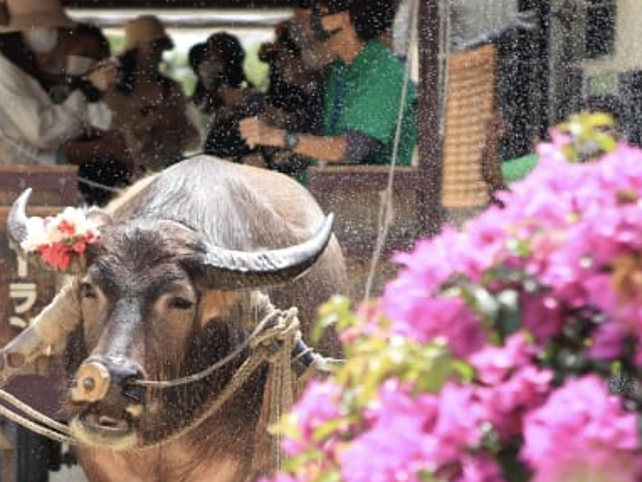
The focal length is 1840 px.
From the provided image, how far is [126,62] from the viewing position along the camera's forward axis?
8.35m

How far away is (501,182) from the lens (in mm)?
9831

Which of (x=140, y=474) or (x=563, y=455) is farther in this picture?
(x=140, y=474)

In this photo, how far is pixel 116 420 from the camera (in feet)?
15.9

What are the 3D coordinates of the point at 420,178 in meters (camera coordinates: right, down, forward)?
(0.37, -0.23, 6.93)

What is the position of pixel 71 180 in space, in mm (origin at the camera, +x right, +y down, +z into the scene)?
(-920, -224, 6757)

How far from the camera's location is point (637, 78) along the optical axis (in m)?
9.47

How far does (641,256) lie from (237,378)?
3041 mm

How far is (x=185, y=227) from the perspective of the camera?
533cm

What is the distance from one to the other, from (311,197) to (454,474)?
436 centimetres

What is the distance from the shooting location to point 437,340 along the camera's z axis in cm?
251

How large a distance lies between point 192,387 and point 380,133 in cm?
217

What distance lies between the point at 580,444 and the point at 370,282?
4369 mm

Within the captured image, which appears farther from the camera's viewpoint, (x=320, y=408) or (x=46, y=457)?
(x=46, y=457)

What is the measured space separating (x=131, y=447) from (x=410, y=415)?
262cm

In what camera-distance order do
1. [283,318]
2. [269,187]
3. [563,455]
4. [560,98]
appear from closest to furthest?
[563,455]
[283,318]
[269,187]
[560,98]

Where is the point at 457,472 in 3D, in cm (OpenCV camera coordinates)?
(18, 30, 237)

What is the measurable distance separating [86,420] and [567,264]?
8.65 ft

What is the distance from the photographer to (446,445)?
7.72 feet

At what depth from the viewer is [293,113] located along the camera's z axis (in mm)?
7643

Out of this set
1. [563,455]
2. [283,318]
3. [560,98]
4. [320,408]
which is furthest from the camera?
[560,98]

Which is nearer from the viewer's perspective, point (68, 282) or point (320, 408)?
point (320, 408)

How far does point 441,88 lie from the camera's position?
7.09m
